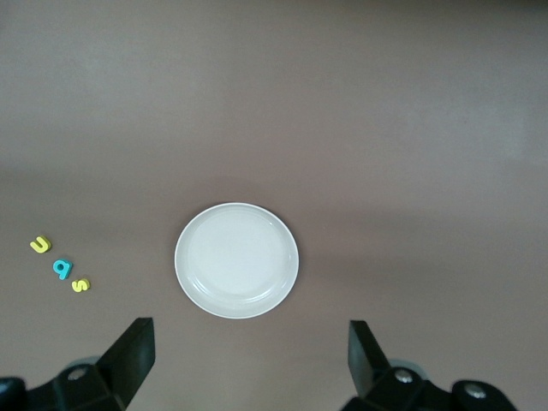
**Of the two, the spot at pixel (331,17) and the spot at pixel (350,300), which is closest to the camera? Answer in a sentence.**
The spot at pixel (331,17) is closer.

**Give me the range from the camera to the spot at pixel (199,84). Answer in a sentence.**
The spot at pixel (199,84) sits about 19.6 inches away.

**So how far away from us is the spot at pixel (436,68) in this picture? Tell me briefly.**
Roughly 19.8 inches.

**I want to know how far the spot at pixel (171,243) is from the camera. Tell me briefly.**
Approximately 21.7 inches.

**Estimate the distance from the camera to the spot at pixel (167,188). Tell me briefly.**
20.9 inches, roughly.

